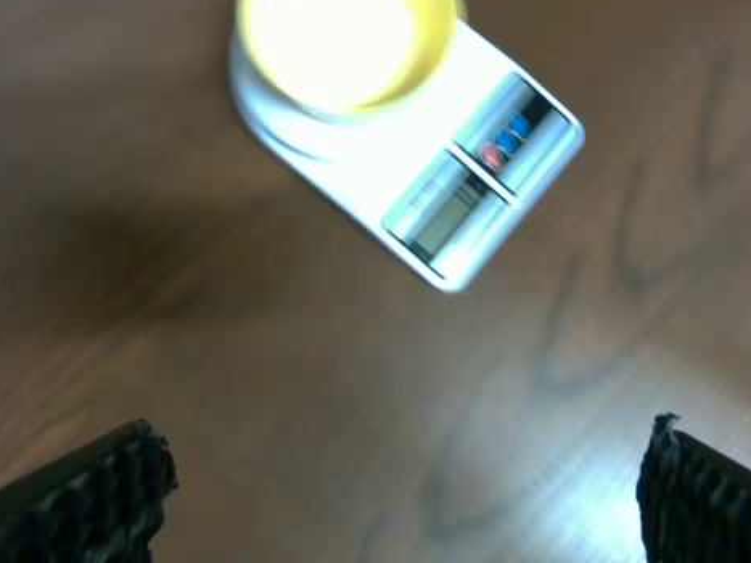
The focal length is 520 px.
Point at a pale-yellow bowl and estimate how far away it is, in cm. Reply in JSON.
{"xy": [346, 41], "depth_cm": 32.3}
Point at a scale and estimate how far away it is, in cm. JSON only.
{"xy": [435, 168], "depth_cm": 33.8}
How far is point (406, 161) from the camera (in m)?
0.336
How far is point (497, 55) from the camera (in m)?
0.351
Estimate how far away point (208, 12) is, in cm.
37.1
